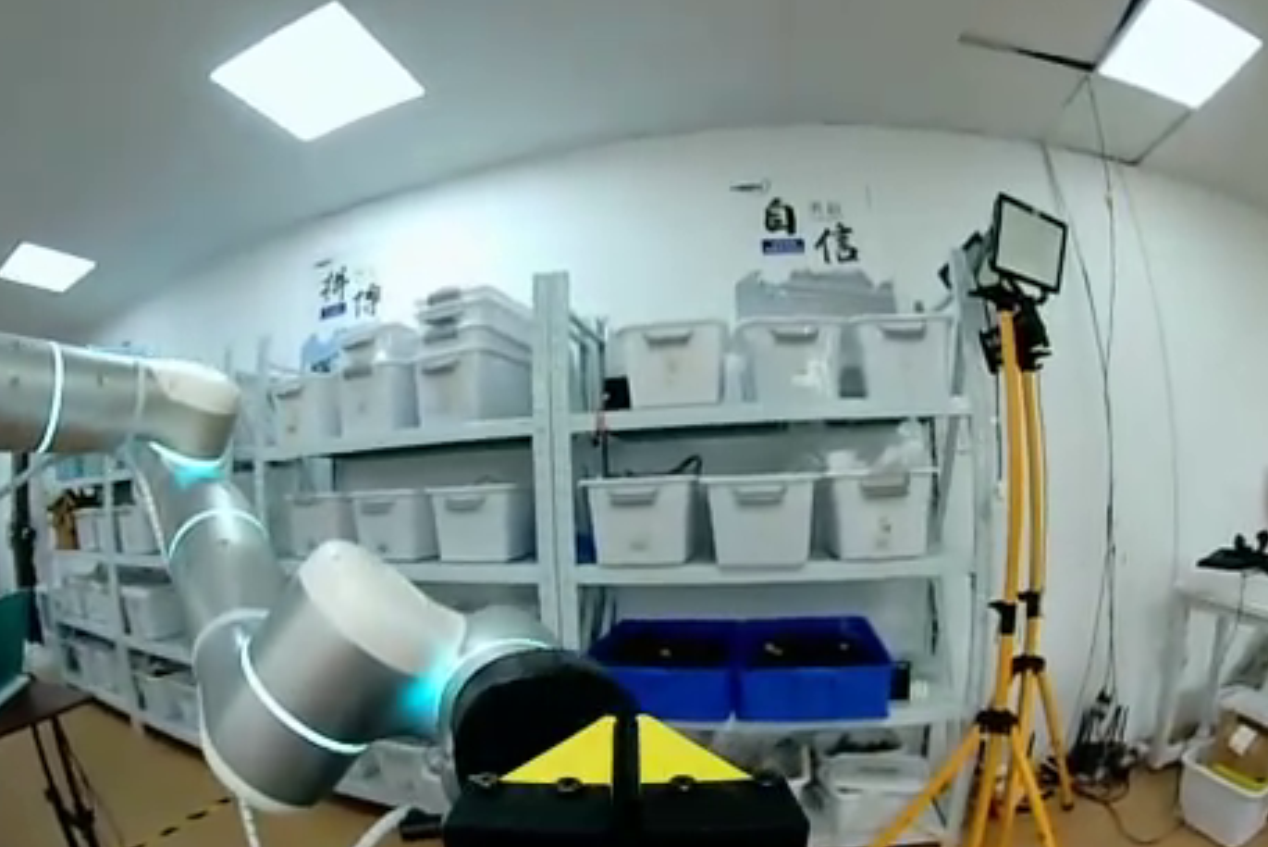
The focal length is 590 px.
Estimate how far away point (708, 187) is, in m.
2.025
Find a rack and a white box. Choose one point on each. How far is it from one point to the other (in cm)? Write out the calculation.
Rack: pixel (567, 431), depth ~ 160.3 cm
White box: pixel (481, 520), depth ~ 170.4 cm
Gap in the image plane ~ 36.5 cm
Depth gap = 170.4 - 160.3 = 10.1 cm
Straight-line distance = sqrt(gap in the image plane**2 + depth gap**2) = sqrt(36.5**2 + 10.1**2) = 37.9 cm
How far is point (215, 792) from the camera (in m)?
1.756
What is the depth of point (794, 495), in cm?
138.9
